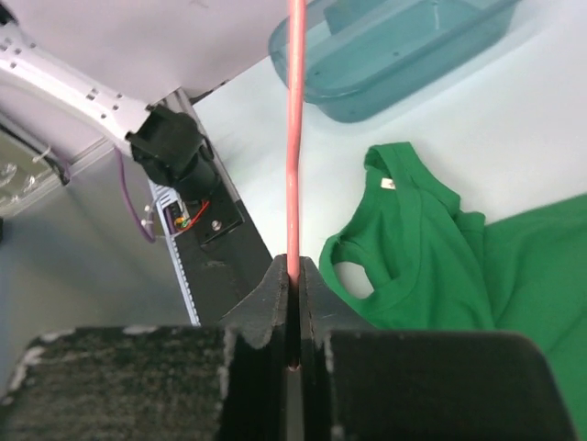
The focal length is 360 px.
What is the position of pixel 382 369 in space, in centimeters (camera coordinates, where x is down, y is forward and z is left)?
(1.3, 3.2, -0.8)

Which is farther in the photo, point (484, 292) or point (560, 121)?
point (560, 121)

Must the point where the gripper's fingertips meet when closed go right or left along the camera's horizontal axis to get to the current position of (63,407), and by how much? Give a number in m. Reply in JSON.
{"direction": "left", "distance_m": 0.019}

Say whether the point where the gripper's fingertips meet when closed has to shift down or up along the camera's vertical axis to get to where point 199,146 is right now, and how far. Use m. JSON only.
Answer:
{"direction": "up", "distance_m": 0.120}

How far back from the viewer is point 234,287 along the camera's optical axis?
1.514 ft

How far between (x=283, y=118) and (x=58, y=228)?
459 millimetres

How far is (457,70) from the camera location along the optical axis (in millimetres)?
523

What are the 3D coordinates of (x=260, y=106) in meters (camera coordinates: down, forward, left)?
(-0.207, 0.637, 0.065)

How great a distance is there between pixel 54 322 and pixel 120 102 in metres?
0.348

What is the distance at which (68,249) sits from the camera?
24.10 inches

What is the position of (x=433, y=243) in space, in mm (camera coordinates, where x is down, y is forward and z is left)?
(20, 352, -133)

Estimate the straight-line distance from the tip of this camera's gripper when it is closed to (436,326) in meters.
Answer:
0.233

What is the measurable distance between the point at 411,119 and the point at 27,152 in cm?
71.3

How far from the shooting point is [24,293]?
0.593 m

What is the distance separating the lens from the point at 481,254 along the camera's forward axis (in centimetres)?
36.6

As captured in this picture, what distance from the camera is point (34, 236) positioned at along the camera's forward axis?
66.4cm

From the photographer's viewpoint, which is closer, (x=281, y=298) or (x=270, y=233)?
(x=281, y=298)

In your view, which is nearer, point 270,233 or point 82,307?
point 270,233

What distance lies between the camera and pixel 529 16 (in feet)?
1.738

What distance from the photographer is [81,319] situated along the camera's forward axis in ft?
1.713

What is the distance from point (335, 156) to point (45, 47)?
538mm

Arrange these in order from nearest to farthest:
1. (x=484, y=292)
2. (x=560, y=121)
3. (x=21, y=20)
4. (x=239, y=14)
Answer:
(x=484, y=292) → (x=560, y=121) → (x=21, y=20) → (x=239, y=14)

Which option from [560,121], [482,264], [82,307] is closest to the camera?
[482,264]

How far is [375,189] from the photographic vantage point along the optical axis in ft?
1.416

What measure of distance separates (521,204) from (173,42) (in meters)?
0.661

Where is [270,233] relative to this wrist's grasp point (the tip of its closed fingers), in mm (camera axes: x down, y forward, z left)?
(-2, 339, 36)

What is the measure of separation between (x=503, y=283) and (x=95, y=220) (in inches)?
24.61
